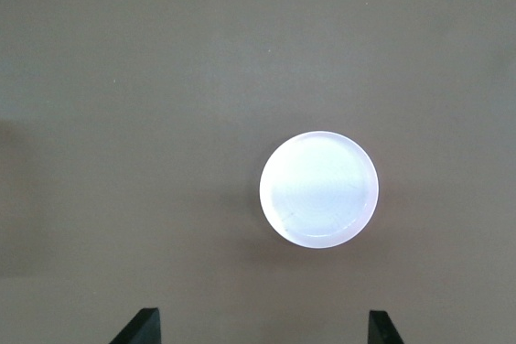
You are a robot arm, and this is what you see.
The straight-line distance between the gripper tips and the white plate at (x=318, y=179) is 41.0 centimetres.
